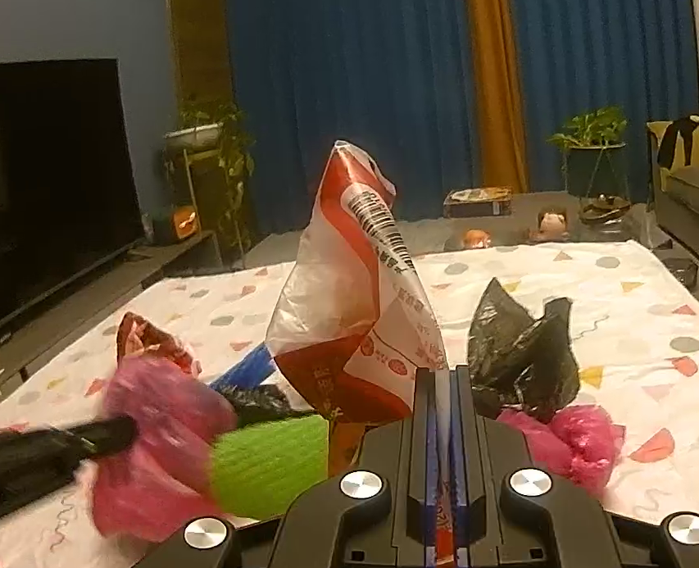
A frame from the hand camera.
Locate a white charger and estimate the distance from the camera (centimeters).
Not found.
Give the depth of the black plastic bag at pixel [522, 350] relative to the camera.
Roughly 26 centimeters.
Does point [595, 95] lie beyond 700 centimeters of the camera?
No.
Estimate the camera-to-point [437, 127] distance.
Roughly 318 centimeters.
